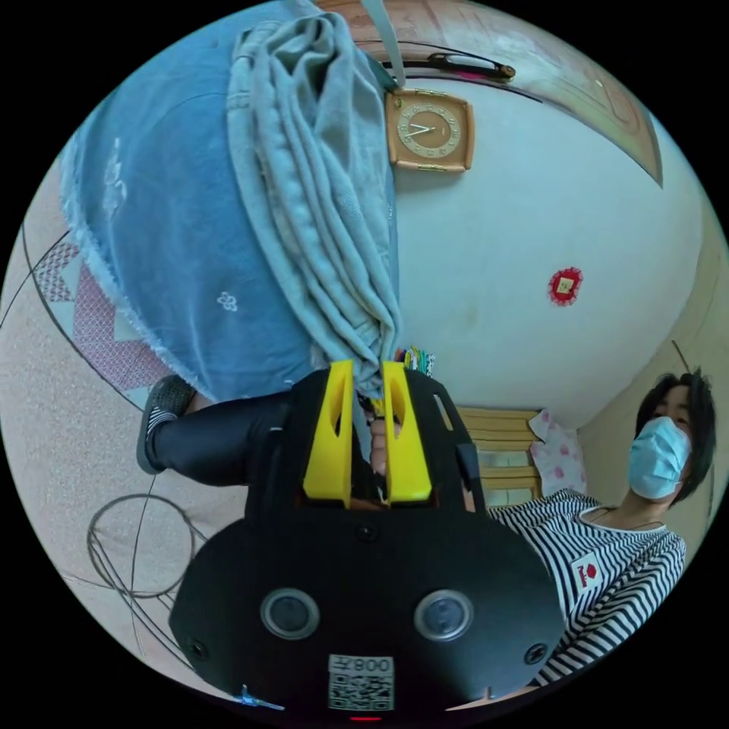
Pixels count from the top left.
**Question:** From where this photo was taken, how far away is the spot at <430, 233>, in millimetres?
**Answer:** It's 1295 millimetres away.

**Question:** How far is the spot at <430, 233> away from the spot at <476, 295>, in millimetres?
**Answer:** That's roughly 645 millimetres.

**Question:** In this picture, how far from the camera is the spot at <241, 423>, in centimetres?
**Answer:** Roughly 34.2 centimetres from the viewpoint.

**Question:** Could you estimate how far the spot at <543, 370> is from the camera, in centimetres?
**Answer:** Roughly 207.3 centimetres.

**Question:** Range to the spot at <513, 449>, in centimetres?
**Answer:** I'd say 243.4 centimetres.

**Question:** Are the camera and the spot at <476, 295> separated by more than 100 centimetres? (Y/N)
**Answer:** Y

